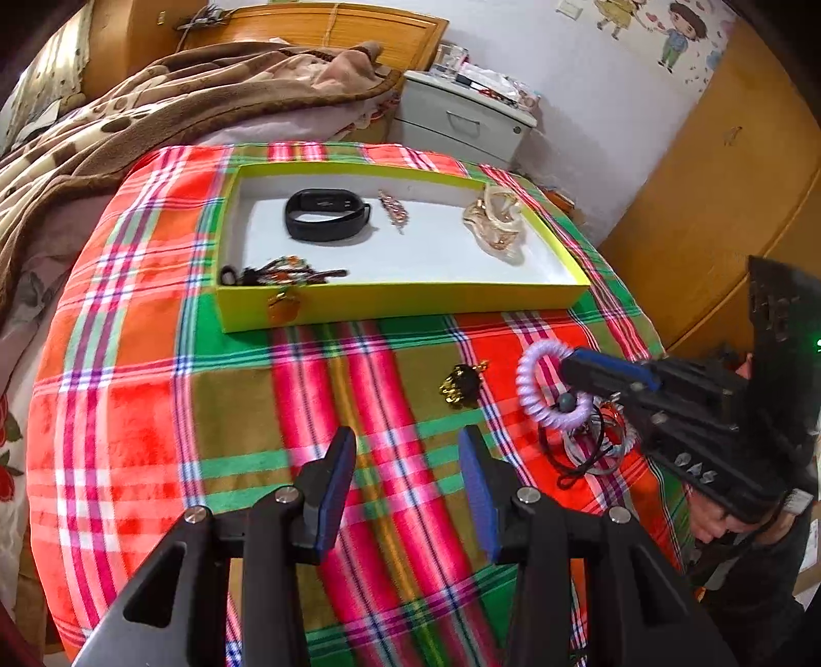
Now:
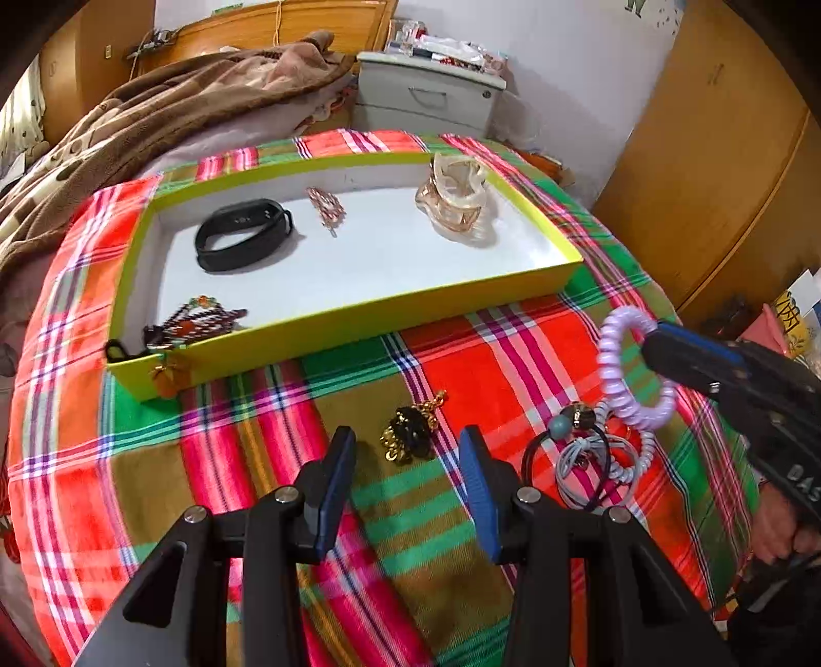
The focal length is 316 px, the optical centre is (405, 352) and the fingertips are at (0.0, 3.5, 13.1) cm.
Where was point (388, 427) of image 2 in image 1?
[447, 379]
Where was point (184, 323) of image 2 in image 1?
[279, 274]
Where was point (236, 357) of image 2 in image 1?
[335, 305]
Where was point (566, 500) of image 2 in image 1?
[570, 457]
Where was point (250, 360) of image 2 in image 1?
[344, 311]
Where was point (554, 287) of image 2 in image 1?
[566, 303]
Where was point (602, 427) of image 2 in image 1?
[598, 406]
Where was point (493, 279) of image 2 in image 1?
[528, 286]
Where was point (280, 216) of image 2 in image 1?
[362, 207]
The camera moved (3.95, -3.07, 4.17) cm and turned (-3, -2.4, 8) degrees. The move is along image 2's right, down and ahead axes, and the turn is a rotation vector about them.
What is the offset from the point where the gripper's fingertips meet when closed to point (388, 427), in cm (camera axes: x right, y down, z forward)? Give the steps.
Match in image 1: (447, 379)
Lens distortion: small
With the camera's turn undone = (447, 379) rotated by (3, 2.4, -8) degrees = (463, 356)
Disparity in x = 463 - 388 = 75 px
Pixels from centre = 463 - 405 = 58 px
Depth = (focal length * move right - pixels from centre * move ahead) / disparity = (316 * 3.95 - 58 * 4.17) / 75 = (1248.2 - 241.86) / 75 = 1006.34 / 75 = 13.4 cm
Right of the camera = (x - centre x) * depth / focal length = (388 - 405) * 13.4 / 316 = -0.7 cm
Down from the camera = (y - centre y) * depth / focal length = (427 - 352) * 13.4 / 316 = 3.2 cm
From the fingertips = (right, down, depth) - fingertips = (-0.7, 3.2, 13.4) - (0.0, 3.5, 13.1) = (-0.7, -0.3, 0.3) cm
If I closed now, would that point be between the fingertips? yes
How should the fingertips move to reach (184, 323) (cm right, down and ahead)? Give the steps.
Match in image 1: (279, 274)
Lens distortion: too large to triangulate
Depth by eye ~ 13.2 cm
Right of the camera ~ -11.3 cm
Down from the camera ~ -1.5 cm
From the fingertips = (right, down, depth) - fingertips = (-11.3, -1.5, 13.2) - (0.0, 3.5, 13.1) = (-11.3, -5.0, 0.1) cm
If I closed now, would that point be between the fingertips? no
